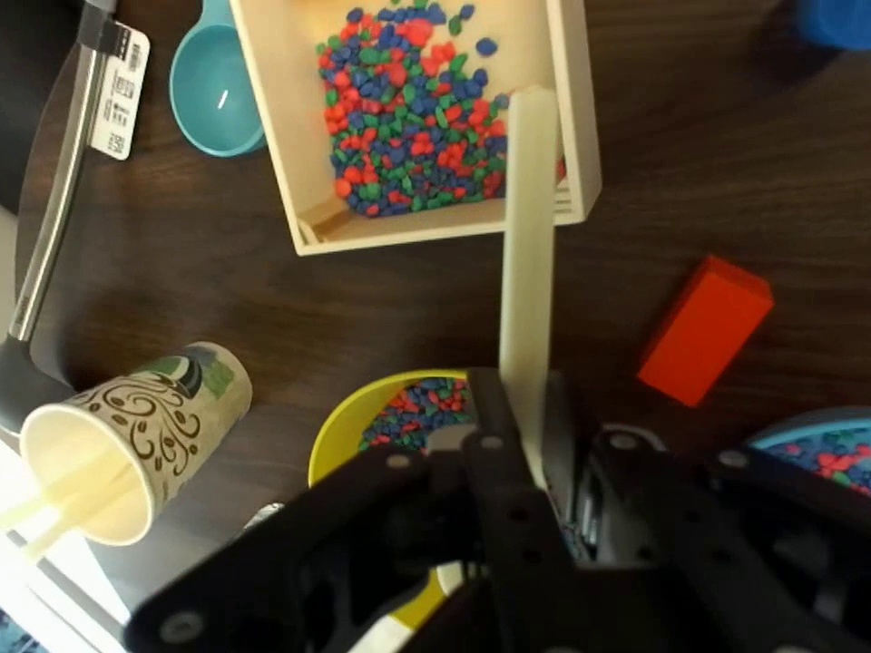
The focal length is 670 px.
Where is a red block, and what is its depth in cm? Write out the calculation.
Position in the image: (708, 330)
Endpoints: (656, 390), (747, 270)
Span in the image = sqrt((747 - 656)^2 + (390 - 270)^2) = 151 px
True span ≈ 6.5 cm
Distance = focal length * true span / span in the image = 670 * 6.5 / 151 = 28.8 cm
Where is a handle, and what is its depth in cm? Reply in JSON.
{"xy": [526, 273], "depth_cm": 15.4}
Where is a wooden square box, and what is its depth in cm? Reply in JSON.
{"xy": [576, 119], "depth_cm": 25.2}
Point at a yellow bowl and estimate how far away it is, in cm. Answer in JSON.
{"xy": [340, 426], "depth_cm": 34.5}
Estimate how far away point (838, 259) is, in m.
0.285
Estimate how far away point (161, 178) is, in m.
0.399
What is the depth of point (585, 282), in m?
0.329
